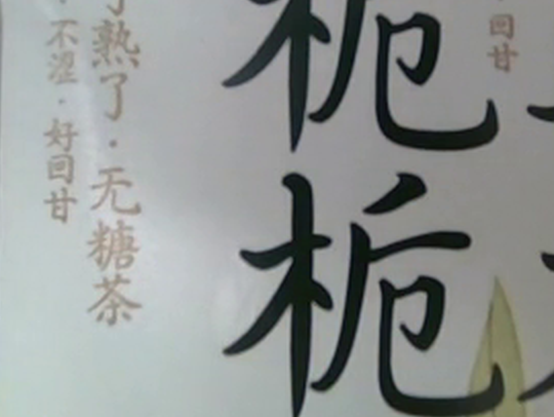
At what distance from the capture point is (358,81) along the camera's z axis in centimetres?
6.0

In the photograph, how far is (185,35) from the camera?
6.0 centimetres

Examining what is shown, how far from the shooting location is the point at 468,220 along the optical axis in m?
0.060

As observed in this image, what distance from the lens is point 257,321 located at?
6.0cm

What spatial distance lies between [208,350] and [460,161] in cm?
2.3

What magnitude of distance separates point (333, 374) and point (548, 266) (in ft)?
0.058

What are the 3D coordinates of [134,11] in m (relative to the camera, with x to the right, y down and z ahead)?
(-0.011, -0.015, 0.060)

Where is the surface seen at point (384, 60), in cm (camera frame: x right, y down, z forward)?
(0.8, -1.1, 5.9)

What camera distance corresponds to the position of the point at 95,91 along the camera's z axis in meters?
0.061

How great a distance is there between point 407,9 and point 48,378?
1.49 inches

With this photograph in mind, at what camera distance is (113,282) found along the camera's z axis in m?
0.061

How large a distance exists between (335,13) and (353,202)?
1.4cm

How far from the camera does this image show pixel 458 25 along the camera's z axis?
0.194ft

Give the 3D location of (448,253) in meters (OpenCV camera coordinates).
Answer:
(0.013, 0.003, 0.060)

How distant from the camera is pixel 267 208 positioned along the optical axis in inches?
2.36

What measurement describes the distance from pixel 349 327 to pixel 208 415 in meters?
0.012

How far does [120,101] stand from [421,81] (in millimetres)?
23

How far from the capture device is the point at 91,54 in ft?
0.199
